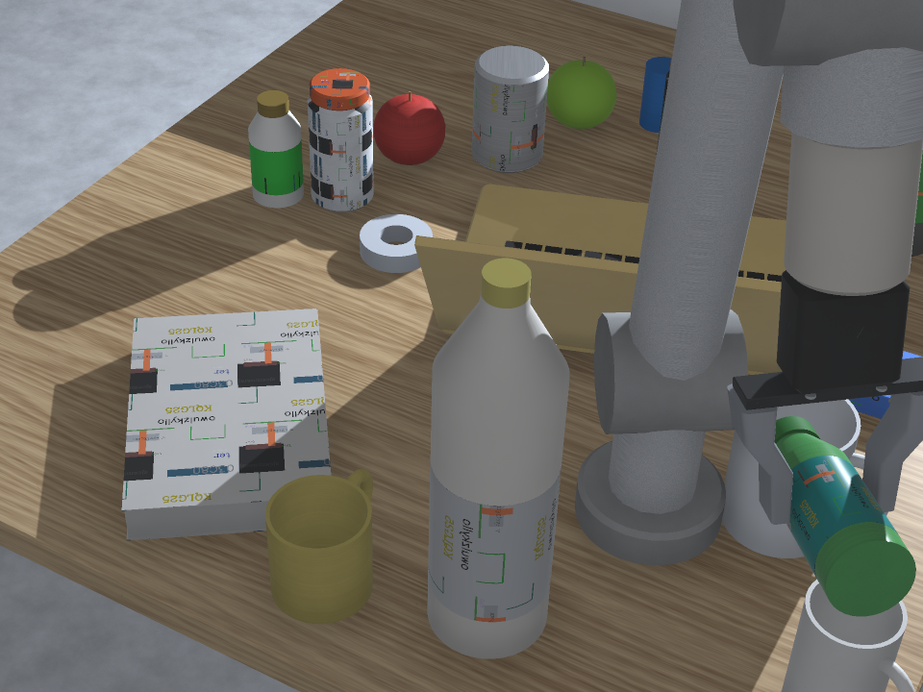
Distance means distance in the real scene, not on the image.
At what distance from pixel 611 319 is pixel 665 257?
10.4 cm

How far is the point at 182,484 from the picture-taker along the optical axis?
3.879 feet

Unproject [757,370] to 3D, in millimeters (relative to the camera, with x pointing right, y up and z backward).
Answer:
(256, -21, -1341)

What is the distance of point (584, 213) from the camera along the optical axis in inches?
59.57

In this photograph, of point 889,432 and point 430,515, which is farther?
point 430,515

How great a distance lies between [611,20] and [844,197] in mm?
1234

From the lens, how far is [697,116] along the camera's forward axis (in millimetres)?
922

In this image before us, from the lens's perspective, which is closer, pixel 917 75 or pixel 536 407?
pixel 917 75

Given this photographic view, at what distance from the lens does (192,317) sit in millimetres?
1339

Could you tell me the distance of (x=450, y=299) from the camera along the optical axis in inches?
50.88

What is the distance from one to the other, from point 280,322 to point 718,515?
1.361 feet

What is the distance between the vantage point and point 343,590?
110.8 cm

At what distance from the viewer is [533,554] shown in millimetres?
1047

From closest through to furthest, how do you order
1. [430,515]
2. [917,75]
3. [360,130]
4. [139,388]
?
1. [917,75]
2. [430,515]
3. [139,388]
4. [360,130]

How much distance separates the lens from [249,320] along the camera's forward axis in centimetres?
133.8

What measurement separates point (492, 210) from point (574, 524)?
0.41 metres

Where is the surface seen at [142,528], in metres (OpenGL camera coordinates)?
(-0.242, -0.139, -1.177)

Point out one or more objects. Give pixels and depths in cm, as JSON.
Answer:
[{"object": "can", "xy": [510, 109], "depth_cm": 153.4}, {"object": "bottle", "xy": [495, 471], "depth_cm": 98.4}]
